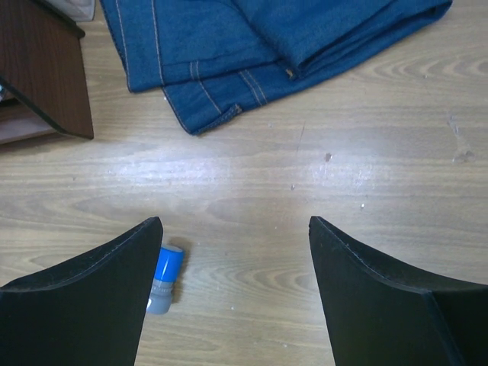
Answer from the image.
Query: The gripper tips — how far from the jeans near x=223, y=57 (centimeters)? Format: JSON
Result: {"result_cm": 22}
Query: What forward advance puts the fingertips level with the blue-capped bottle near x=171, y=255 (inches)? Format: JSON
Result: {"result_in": 2}
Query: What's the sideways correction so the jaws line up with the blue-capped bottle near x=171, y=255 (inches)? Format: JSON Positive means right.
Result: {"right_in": -3}
